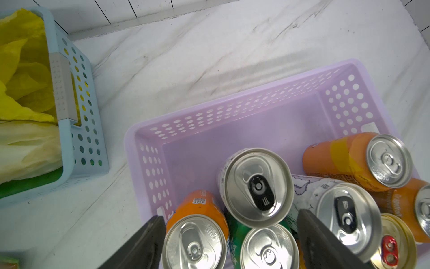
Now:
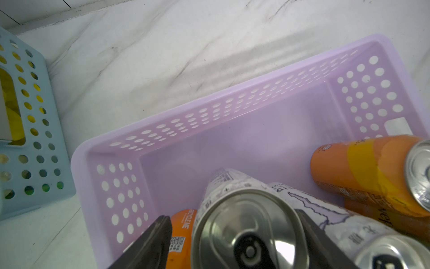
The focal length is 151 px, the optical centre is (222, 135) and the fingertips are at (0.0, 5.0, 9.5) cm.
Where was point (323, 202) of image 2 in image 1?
[308, 176]
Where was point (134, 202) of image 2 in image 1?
[161, 178]
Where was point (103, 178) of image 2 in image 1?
[143, 154]
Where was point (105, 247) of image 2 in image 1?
[147, 203]
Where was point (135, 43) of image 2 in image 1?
[162, 54]
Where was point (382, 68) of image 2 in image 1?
[357, 84]
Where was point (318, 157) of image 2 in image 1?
[308, 153]
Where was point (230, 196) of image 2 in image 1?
[246, 153]
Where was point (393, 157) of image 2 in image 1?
[359, 146]
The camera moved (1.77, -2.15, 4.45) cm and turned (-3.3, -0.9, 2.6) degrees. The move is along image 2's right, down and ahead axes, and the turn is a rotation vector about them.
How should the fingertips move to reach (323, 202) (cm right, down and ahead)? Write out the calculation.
In image 1: (308, 176)
Lens distortion: small
Corrected for the turn = (308, 176) rotated by (3.3, 0.9, -2.6) degrees = (312, 163)
Shift in y = 163 - 202 = -39 px
Pixels from centre = 163 - 135 = 28 px
Depth = (focal length * move down - pixels from centre * move ahead) / shift = (151 * (-2.15) - 28 * 4.45) / (-39) = (-324.65 - 124.6) / (-39) = -449.25 / (-39) = 11.5 cm
Right of the camera ≈ 7.6 cm
Down from the camera ≈ 4.8 cm
Offset = (right, down, depth) - fingertips = (7.6, 4.8, 11.5) - (0.0, 5.0, 9.5) = (7.6, -0.2, 2.0) cm
If I closed now, would that point be between the fingertips? no
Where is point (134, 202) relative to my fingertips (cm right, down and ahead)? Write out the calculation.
In image 1: (161, 178)
Lens distortion: small
Corrected for the turn = (161, 178) rotated by (3.3, 0.9, -2.6) degrees = (166, 171)
Shift in x = 166 - 134 = 32 px
Pixels from centre = 166 - 222 = -56 px
Depth = (focal length * move right - pixels from centre * move ahead) / shift = (151 * 1.77 - (-56) * 4.45) / 32 = (267.27 - (-249.2)) / 32 = 516.47 / 32 = 16.1 cm
Right of the camera ≈ -9.4 cm
Down from the camera ≈ 6.7 cm
Offset = (right, down, depth) - fingertips = (-9.4, 6.7, 16.1) - (0.0, 5.0, 9.5) = (-9.4, 1.7, 6.6) cm
If I closed now, would that point be between the fingertips? no
